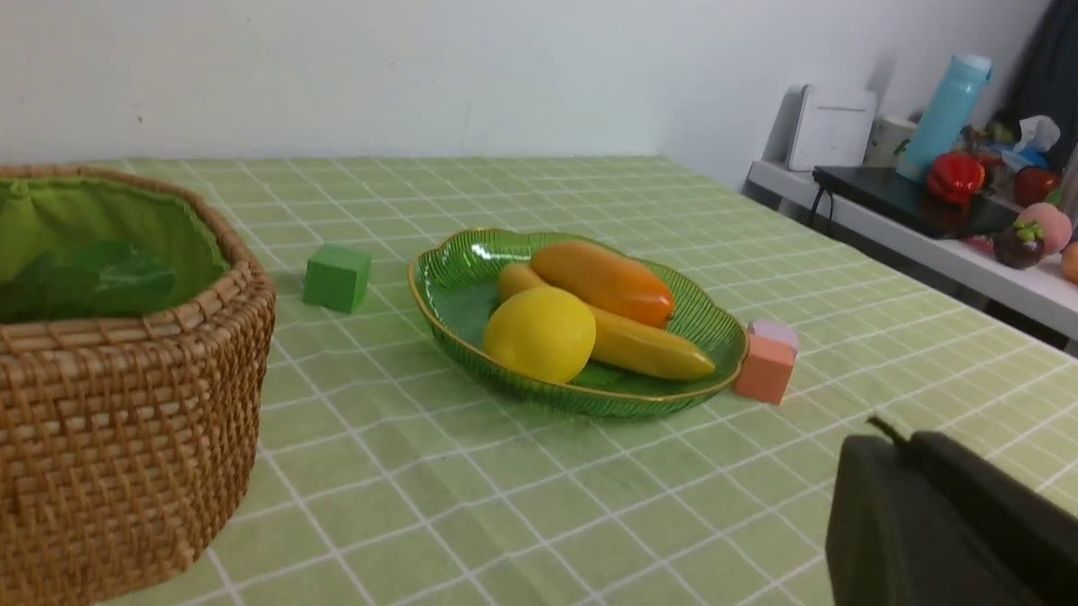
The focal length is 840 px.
Q1. If the eggplant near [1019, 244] were nudged slightly to the right from the camera's view, would the eggplant and the green block near [337, 265] end up closer together or further apart?
(A) closer together
(B) further apart
A1. B

Q2. To tow the eggplant closer to the centre of the photo, which side of it should the rope be tied to, right or left?
(A) right
(B) left
A2. B

Q3. With x increasing toward the image's left edge, which of the lemon or the green block near [337, 265] has the smaller x?
(A) the green block
(B) the lemon
A3. B

Q4. Assuming identical actual sizes, which would cover more pixels: the eggplant or the green block near [337, 265]?
(A) the green block
(B) the eggplant
A4. A

Q5. Is it correct to say that the lemon sits nearer to the camera than the eggplant?
(A) yes
(B) no
A5. A

